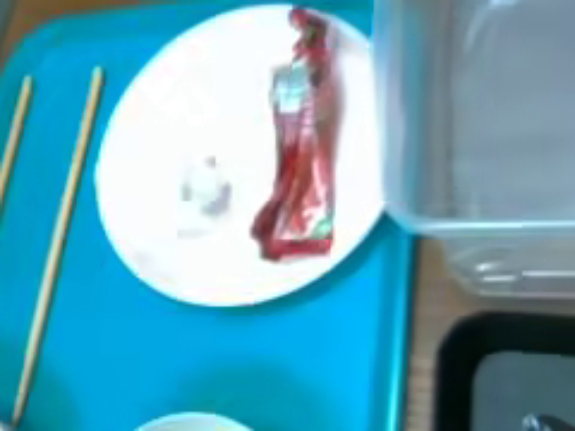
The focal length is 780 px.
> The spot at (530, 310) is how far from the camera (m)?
0.389m
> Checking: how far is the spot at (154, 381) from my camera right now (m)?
0.438m
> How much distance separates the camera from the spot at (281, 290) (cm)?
42.2cm
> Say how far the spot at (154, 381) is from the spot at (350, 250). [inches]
5.2in
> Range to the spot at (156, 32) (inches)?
20.6in
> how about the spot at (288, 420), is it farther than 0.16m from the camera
yes
